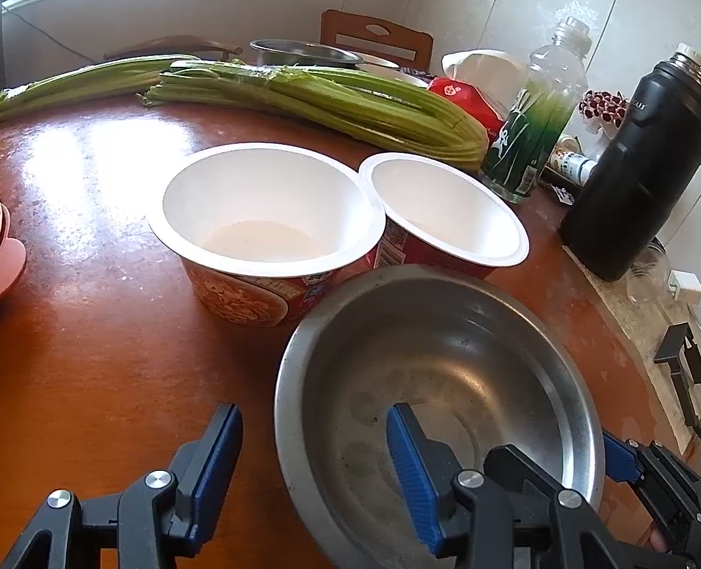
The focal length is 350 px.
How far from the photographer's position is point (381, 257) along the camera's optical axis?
0.653 ft

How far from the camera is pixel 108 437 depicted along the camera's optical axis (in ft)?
0.350

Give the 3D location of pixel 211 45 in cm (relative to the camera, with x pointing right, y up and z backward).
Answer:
(-43.5, 82.5, -91.3)

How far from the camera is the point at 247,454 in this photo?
0.122m

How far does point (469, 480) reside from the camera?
0.242ft

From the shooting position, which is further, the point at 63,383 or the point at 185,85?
the point at 185,85

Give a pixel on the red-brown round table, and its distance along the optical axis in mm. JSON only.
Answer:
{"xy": [93, 356], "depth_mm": 128}

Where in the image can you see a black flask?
[640,166]

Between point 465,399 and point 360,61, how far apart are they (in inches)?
18.83

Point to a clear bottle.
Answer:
(539, 111)

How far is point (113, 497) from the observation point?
6.1 centimetres

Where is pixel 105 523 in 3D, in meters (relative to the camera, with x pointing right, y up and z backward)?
(-0.056, -0.055, -0.052)

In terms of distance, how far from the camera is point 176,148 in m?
0.270

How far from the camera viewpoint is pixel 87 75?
31.1 centimetres

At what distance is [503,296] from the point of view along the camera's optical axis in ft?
0.542

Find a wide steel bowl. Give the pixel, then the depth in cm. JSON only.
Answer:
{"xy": [440, 379], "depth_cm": 16.6}

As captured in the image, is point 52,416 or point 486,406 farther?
point 486,406

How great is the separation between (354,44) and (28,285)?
3.977 feet

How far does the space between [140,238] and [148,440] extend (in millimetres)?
127

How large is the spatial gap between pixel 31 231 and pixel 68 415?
0.149 metres

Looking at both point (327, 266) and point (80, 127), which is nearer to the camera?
point (327, 266)
